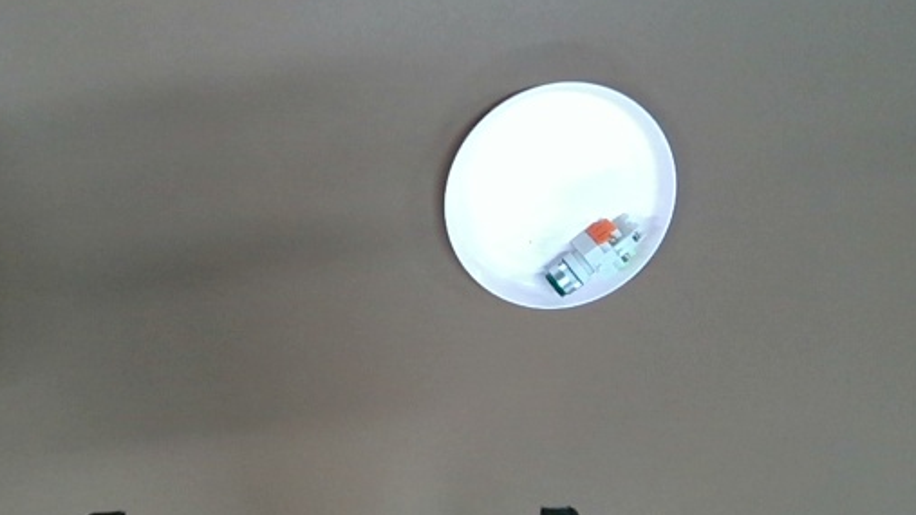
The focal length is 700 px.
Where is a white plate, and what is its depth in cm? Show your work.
Location: (570, 156)
Endpoints: (445, 196), (674, 196)
Size in the image = 674 − 445 = 229 px
True size ≈ 18.5 cm
Depth = focal length × true size / size in the image = 700 × 18.5 / 229 = 56.6 cm
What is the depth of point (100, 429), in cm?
63.0
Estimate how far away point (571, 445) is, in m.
0.655
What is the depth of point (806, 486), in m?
0.683
